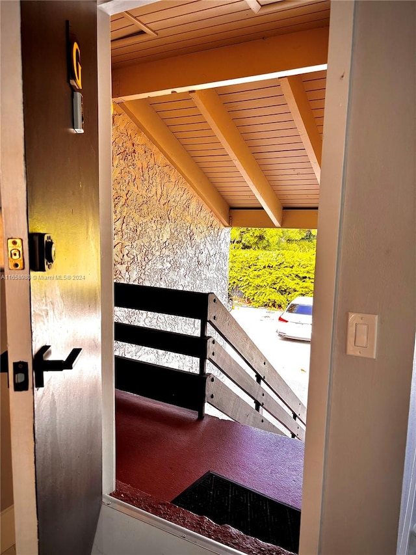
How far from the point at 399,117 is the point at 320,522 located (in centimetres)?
113

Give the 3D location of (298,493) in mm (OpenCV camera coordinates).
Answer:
(426, 1020, 1839)

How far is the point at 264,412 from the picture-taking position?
5688 mm

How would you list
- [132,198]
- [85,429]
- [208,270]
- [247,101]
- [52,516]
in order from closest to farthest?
1. [52,516]
2. [85,429]
3. [247,101]
4. [132,198]
5. [208,270]

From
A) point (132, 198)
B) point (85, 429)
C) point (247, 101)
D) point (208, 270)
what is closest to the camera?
point (85, 429)

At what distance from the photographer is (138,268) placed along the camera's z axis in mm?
3773

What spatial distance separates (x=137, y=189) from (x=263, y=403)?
2202mm

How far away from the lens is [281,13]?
2.02 m

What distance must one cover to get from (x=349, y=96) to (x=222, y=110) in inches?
91.8

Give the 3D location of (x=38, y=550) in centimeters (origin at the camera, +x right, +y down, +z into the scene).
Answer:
(-45, 73, 104)

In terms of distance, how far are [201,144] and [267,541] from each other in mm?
3207

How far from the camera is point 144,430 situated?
237 centimetres

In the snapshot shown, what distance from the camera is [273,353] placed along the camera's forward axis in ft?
25.0

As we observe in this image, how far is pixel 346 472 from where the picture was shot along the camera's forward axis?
110 centimetres

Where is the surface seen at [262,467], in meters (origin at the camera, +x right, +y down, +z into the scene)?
(0.29, 1.00, 2.05)

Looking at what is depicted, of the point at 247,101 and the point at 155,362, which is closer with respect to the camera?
the point at 247,101

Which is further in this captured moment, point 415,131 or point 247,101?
point 247,101

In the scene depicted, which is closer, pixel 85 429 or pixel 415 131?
pixel 415 131

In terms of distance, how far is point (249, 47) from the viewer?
238 centimetres

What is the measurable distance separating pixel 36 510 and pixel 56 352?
41cm

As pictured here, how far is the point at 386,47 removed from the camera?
3.14 ft

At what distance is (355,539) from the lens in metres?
1.09

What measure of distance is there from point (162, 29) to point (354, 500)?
8.04 feet
